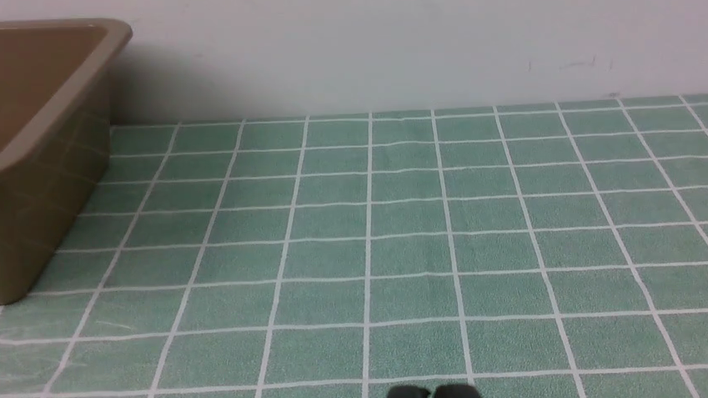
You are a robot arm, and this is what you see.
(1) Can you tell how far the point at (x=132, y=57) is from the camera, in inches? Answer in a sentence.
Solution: From the viewpoint of this photo, the point at (x=132, y=57) is 22.6 in away.
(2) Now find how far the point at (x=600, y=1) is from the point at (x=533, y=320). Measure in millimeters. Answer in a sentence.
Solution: The vector from the point at (x=533, y=320) to the point at (x=600, y=1) has a length of 287 mm.
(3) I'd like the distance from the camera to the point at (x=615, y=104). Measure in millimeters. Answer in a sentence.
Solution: The camera sees the point at (x=615, y=104) at a depth of 577 mm.
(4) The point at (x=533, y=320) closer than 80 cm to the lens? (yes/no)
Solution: yes
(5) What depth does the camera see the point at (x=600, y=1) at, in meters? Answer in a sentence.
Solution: From the viewpoint of this photo, the point at (x=600, y=1) is 0.547 m away.
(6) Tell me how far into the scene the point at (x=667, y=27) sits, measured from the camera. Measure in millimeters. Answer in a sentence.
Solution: From the lens, the point at (x=667, y=27) is about 556 mm away.
